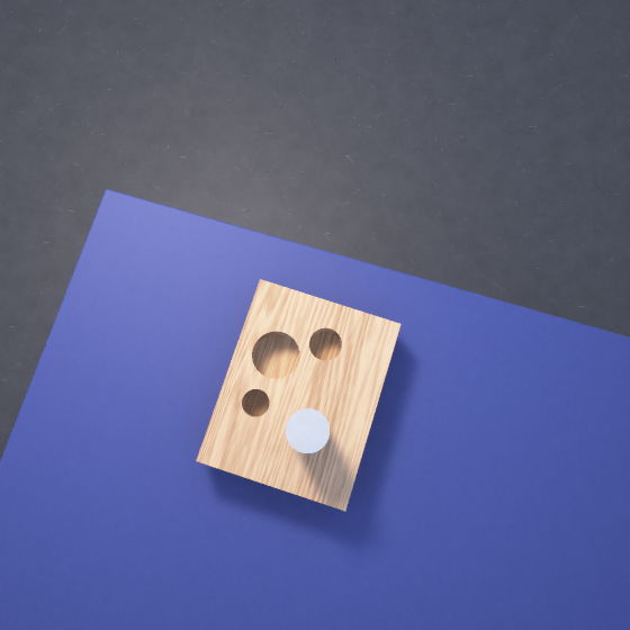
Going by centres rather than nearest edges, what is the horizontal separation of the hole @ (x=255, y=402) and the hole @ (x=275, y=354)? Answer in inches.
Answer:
2
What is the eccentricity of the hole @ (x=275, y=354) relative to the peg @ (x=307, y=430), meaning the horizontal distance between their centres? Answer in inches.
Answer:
4
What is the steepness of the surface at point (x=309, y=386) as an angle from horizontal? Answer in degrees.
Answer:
0
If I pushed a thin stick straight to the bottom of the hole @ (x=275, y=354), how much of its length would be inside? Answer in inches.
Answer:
1
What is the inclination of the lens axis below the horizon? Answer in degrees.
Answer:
79
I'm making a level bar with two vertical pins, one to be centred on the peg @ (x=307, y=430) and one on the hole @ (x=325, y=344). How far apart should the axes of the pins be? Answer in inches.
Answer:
4
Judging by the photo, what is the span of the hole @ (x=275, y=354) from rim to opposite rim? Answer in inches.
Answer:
2
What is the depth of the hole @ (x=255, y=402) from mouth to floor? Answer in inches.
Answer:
1
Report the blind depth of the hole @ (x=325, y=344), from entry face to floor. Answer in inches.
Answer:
1
